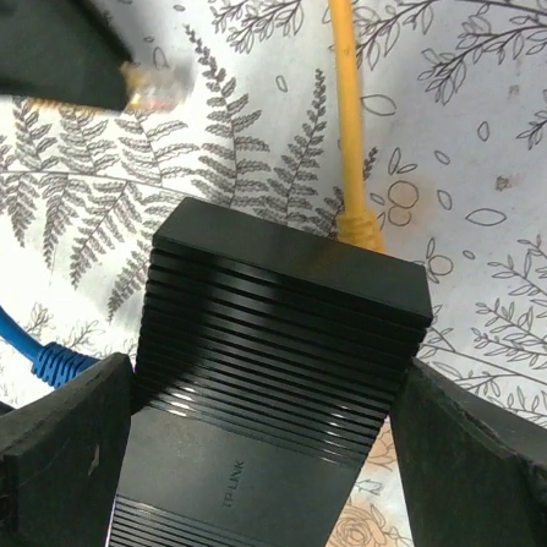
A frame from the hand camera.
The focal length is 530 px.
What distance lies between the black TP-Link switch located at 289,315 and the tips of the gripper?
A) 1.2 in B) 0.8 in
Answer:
A) 1.2 in
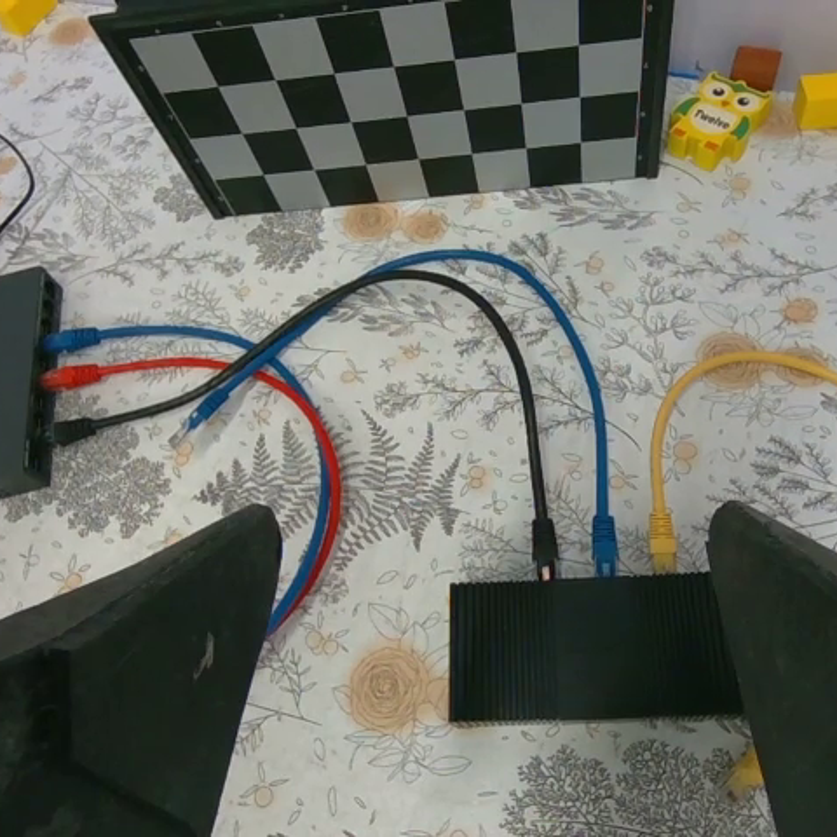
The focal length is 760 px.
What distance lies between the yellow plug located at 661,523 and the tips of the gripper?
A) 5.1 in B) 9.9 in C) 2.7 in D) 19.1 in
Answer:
B) 9.9 in
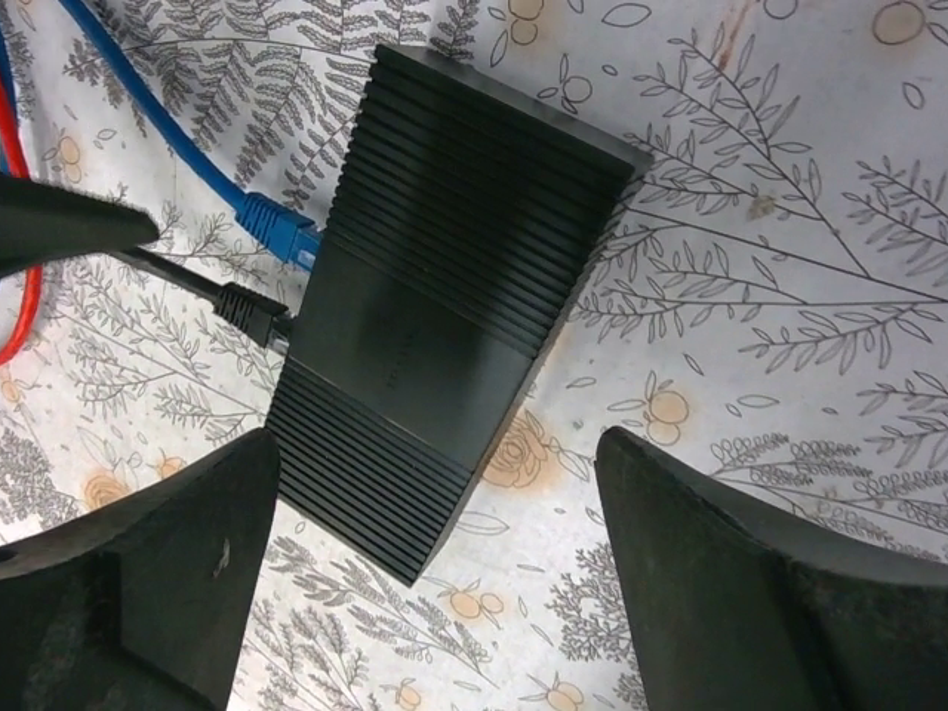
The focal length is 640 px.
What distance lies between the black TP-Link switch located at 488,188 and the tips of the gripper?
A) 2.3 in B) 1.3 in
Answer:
A) 2.3 in
